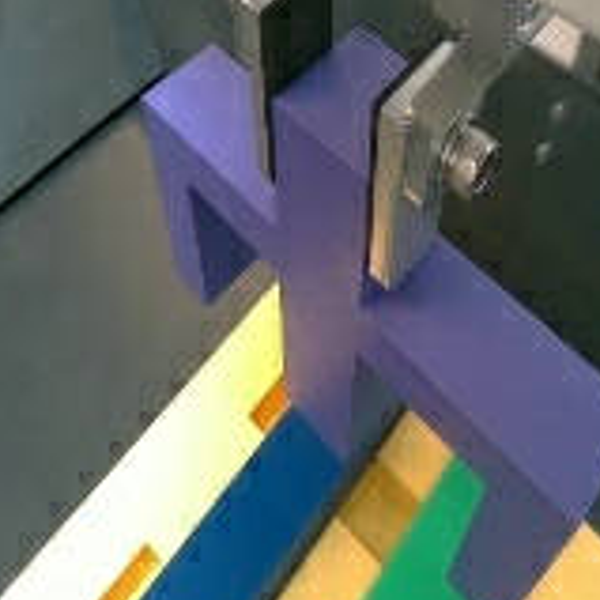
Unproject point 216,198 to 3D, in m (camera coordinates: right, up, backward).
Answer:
(-0.026, 0.024, -0.186)

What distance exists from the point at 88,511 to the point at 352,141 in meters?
0.227

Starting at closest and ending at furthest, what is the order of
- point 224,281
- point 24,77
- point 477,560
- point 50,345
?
point 477,560, point 224,281, point 50,345, point 24,77

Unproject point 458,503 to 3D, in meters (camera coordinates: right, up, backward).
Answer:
(0.071, -0.069, -0.262)

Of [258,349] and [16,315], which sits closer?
[258,349]

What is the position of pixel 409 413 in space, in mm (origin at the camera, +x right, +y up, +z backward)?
(59, -46, -315)

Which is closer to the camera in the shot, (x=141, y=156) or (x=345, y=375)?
(x=345, y=375)

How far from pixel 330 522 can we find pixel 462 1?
0.709 feet

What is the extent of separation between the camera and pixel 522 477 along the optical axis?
0.132 meters

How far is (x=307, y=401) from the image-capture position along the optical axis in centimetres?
20.4

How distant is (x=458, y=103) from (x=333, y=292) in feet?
0.194

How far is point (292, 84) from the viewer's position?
0.144m

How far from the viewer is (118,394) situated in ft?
1.266

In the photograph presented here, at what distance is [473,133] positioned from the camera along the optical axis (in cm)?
11.2

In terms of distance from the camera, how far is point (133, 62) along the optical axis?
51.0 cm

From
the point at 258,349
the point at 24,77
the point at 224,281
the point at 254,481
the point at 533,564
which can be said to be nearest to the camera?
the point at 533,564

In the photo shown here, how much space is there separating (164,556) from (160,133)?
0.161m

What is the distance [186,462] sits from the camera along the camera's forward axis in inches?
12.02

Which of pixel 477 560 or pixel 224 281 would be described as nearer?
pixel 477 560

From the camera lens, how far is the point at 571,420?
13.7 centimetres

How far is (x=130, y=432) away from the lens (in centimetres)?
37.3

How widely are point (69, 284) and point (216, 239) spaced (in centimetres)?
24.3

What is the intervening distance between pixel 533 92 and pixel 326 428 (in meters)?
0.191
